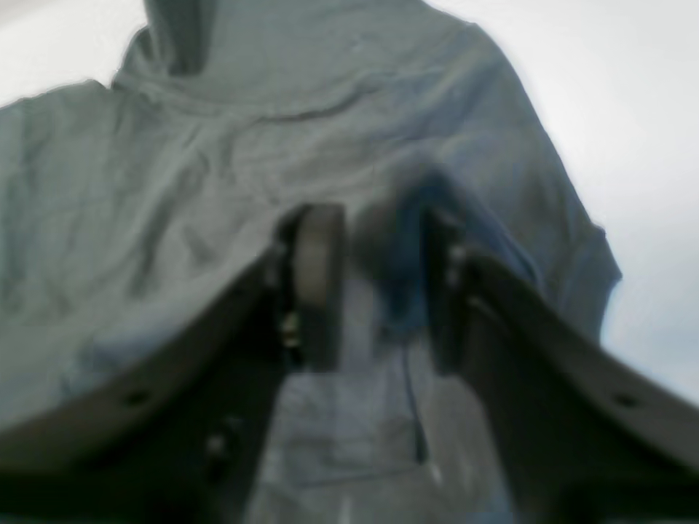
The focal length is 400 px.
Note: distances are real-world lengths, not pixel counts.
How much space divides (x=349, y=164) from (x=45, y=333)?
0.634 feet

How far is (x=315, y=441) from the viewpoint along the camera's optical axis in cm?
18.7

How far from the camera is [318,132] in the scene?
8.91 inches

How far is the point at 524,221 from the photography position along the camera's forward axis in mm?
191

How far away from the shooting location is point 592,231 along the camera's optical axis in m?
0.183

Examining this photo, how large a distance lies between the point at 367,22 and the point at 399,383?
0.208 m

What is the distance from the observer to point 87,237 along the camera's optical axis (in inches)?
9.46

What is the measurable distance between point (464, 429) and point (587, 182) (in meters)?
0.132

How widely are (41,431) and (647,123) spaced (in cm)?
25.3

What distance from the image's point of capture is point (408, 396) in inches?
6.77

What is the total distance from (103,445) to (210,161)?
0.687ft

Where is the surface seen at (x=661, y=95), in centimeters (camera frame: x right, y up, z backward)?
(16.1, 8.6, -19.4)

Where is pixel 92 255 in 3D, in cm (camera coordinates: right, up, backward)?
(-14.6, 0.4, -23.7)

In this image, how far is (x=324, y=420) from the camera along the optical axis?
0.187 metres

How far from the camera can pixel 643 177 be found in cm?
18.5

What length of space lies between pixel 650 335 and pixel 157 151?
277mm

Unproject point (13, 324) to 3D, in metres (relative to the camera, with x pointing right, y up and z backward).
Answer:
(-0.190, -0.035, -0.237)

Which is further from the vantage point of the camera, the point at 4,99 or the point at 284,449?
the point at 4,99

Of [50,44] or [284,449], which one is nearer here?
[284,449]

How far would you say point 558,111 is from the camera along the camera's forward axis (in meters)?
0.203
